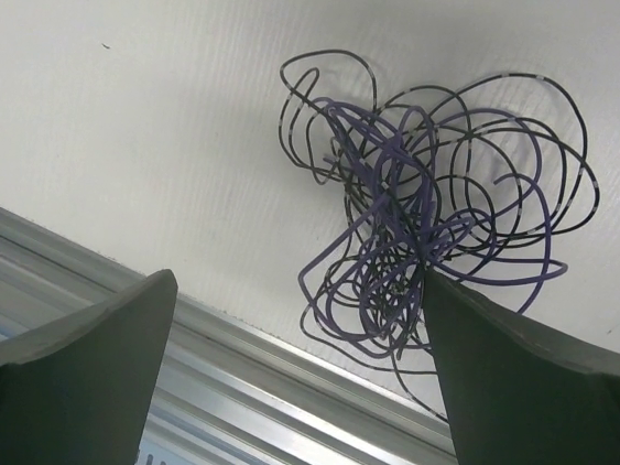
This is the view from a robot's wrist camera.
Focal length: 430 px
Q1. How far into the scene is pixel (60, 339), counting from the camera in cm?
A1. 8.3 cm

Q2. How far into the scene is pixel (542, 372), counting from the camera in cm?
A2. 7.7 cm

Q3. How far is pixel (26, 236) from me, looking through this camera in cm?
A3. 29.3 cm

Q4. Quick one: pixel (314, 259) nearer the lens than pixel (316, 6)? Return a boolean.
A4. False

